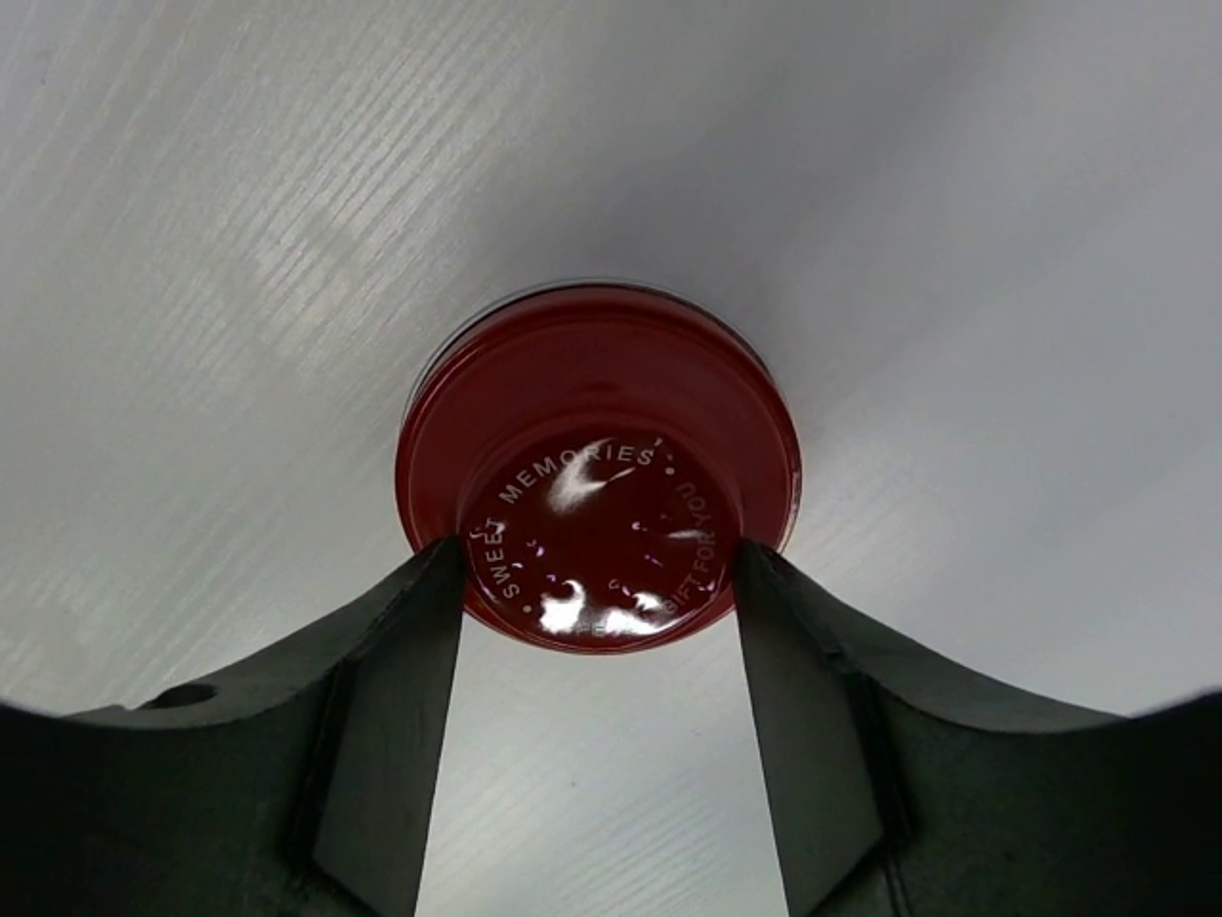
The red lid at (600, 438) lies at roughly 5.1 in from the camera.
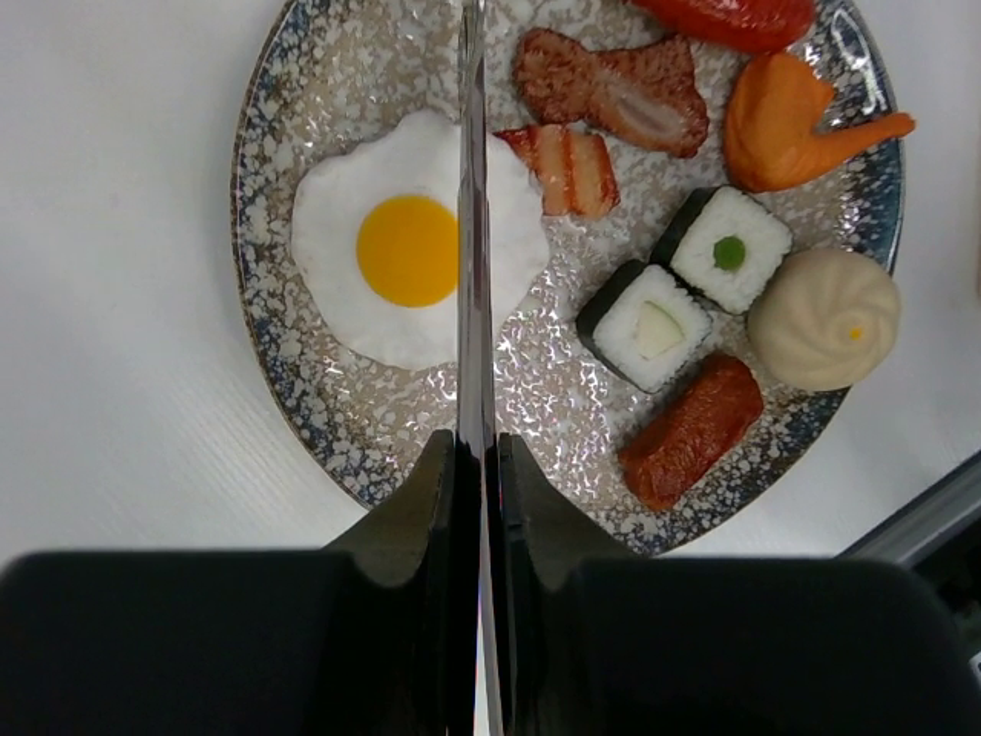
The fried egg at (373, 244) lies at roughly 8.2 in from the camera.
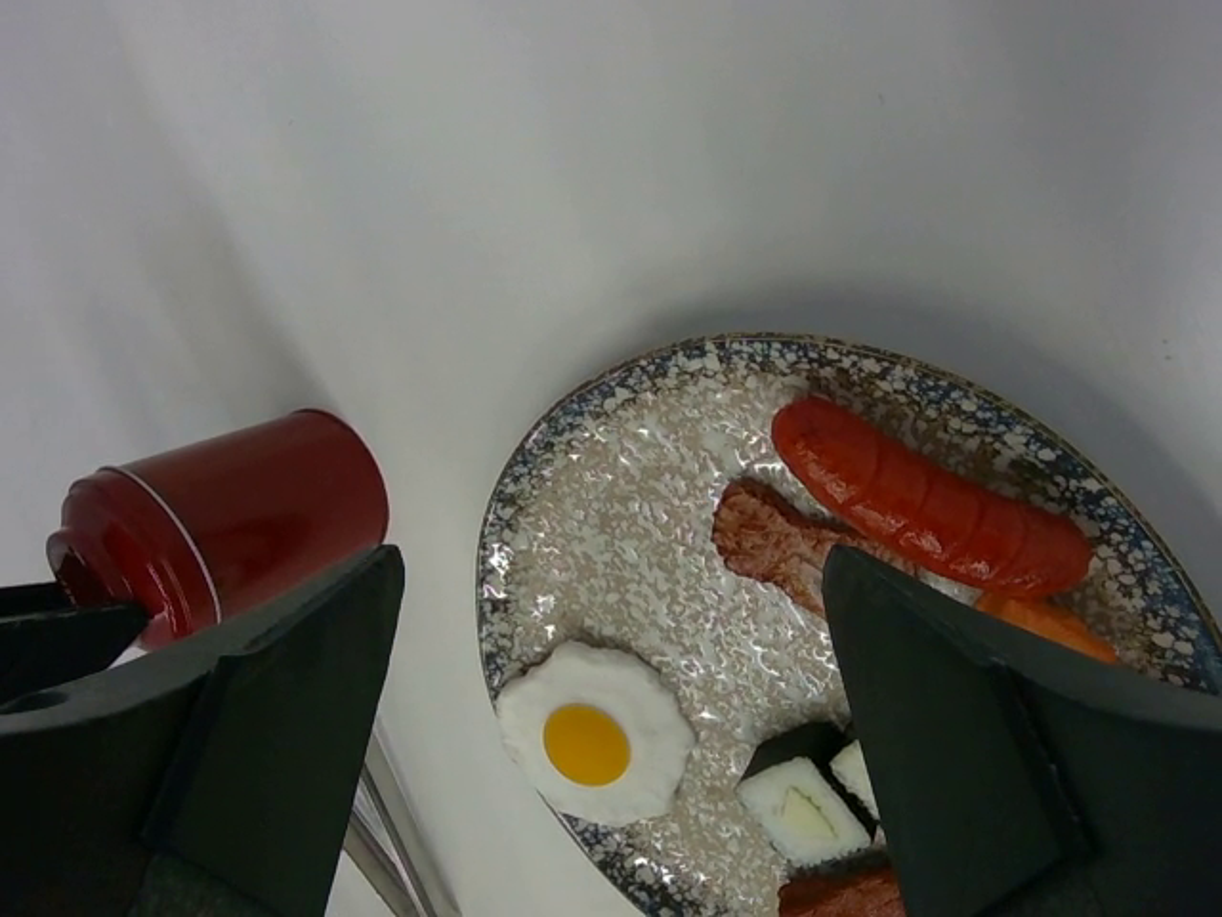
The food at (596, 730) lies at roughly 12.5 in from the camera.
